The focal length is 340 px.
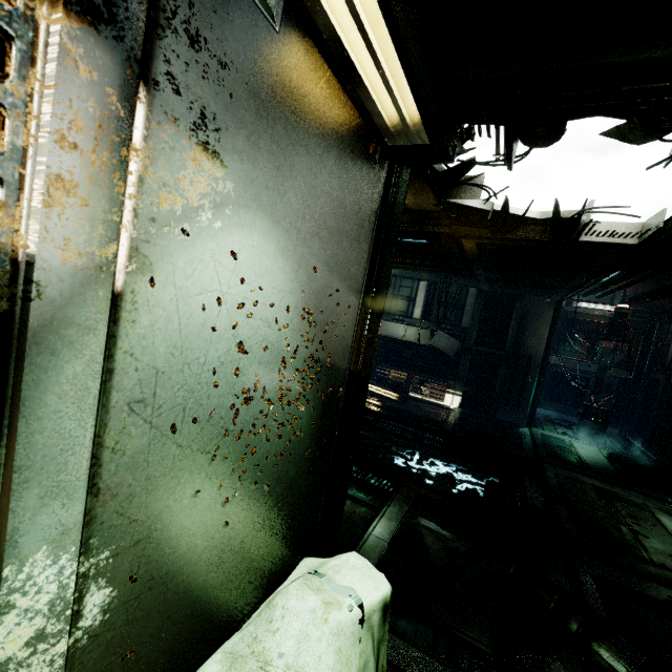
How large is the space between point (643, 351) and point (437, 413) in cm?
871

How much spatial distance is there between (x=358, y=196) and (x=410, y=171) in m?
0.93

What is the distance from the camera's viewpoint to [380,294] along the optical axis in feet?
8.39

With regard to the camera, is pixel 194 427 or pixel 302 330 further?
pixel 302 330

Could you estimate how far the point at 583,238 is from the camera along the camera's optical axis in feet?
15.0

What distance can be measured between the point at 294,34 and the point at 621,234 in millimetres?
4870

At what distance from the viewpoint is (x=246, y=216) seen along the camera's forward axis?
3.89ft

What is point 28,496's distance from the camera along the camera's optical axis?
746 millimetres

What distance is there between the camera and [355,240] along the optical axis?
1.99 meters

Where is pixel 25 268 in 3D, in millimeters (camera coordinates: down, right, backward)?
(-138, -632, -684)

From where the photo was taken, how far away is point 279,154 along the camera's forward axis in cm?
127

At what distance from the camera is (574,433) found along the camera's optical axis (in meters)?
11.7

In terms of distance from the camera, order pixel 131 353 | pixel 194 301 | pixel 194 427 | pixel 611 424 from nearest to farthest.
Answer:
pixel 131 353, pixel 194 301, pixel 194 427, pixel 611 424

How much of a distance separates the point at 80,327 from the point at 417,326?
12634 millimetres

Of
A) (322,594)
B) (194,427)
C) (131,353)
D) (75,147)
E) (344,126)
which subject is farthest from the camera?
(344,126)

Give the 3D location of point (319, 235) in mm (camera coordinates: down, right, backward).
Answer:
(-488, -79, -1634)

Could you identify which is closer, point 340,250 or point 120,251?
point 120,251

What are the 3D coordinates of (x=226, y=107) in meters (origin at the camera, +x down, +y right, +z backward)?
(-0.70, -0.33, -1.02)

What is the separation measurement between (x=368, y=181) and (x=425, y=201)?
2693mm

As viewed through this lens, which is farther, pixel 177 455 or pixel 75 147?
pixel 177 455

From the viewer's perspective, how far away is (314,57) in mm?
1333

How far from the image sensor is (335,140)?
5.20 feet

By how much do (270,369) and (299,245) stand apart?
1.87 feet
